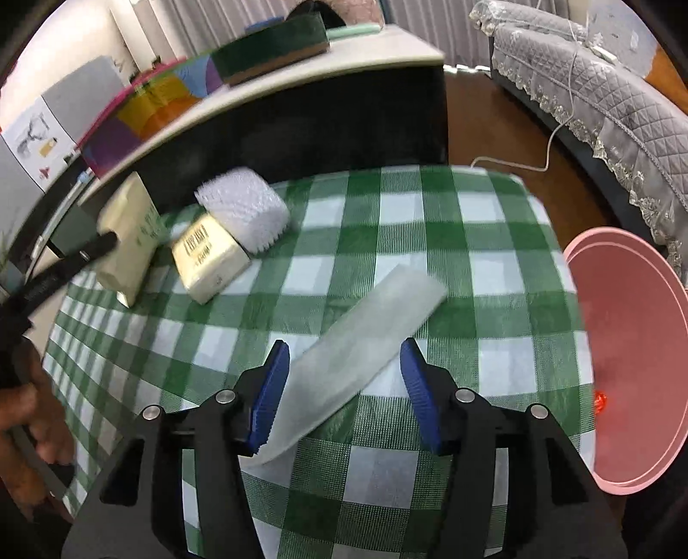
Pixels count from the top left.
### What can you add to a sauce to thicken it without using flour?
Cornstarch mixed with water.

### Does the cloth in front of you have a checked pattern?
Yes, it has a green and white checked pattern.

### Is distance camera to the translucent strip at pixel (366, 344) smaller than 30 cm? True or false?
True.

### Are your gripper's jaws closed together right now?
No, they're apart.

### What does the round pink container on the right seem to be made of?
It seems to be made of plastic.

